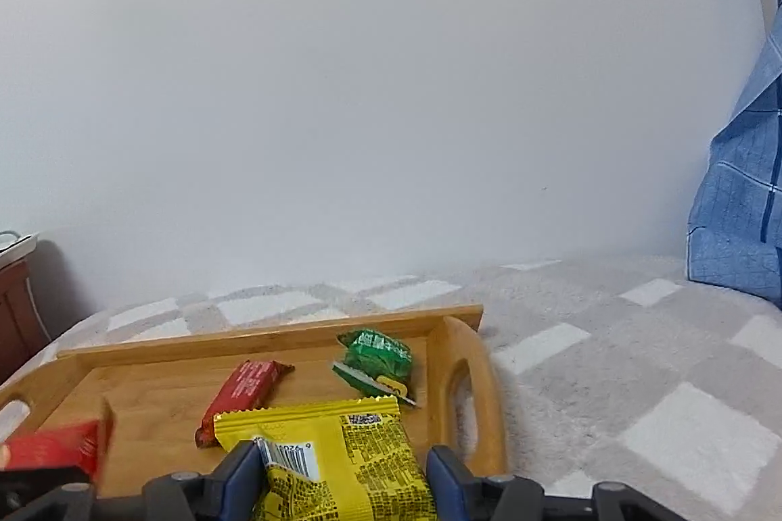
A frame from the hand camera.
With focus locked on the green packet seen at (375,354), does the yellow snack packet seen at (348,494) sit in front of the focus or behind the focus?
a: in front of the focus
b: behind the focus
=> a
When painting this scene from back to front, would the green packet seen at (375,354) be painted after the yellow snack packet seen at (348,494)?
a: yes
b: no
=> b
